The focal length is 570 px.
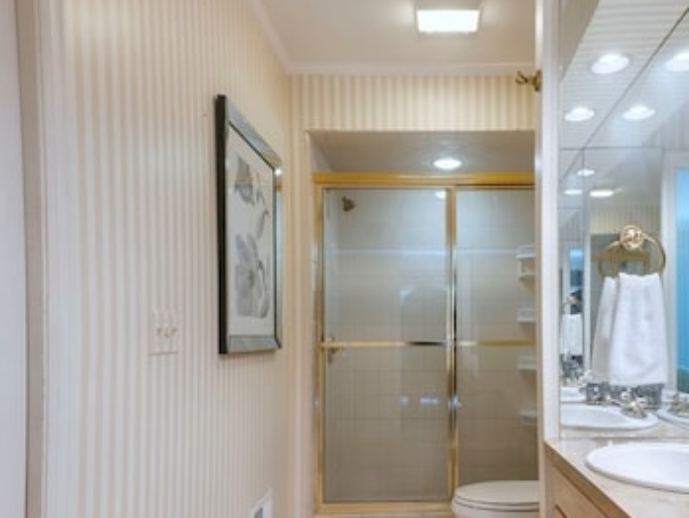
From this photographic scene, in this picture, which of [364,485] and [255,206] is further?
[364,485]

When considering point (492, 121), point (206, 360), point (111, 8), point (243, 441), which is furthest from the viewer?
point (492, 121)

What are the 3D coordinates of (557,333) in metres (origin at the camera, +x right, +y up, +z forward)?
(0.70, -0.24, 1.78)

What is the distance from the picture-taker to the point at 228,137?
2107 millimetres

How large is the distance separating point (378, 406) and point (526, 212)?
4.77ft

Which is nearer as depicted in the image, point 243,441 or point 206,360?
point 206,360

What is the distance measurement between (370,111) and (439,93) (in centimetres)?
38

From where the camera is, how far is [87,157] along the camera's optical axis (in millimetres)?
1345

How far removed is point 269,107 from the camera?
109 inches

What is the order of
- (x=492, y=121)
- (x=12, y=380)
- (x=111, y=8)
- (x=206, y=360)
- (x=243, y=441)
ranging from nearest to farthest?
(x=12, y=380), (x=111, y=8), (x=206, y=360), (x=243, y=441), (x=492, y=121)

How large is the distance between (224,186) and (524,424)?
7.34 ft

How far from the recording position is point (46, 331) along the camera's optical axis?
1195mm

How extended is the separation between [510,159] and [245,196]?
198cm

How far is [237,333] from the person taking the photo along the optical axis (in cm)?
213

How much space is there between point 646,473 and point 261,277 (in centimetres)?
161

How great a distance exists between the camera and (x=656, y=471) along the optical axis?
137 centimetres

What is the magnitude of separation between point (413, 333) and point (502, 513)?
1.29 m

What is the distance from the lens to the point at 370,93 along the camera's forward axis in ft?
10.2

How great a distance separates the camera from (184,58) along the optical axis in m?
1.86

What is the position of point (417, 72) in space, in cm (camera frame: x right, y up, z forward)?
(40, 97, 308)

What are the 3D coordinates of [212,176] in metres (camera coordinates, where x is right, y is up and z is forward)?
(-0.43, 0.27, 2.04)

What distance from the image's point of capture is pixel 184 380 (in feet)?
5.75

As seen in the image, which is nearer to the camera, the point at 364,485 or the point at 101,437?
the point at 101,437
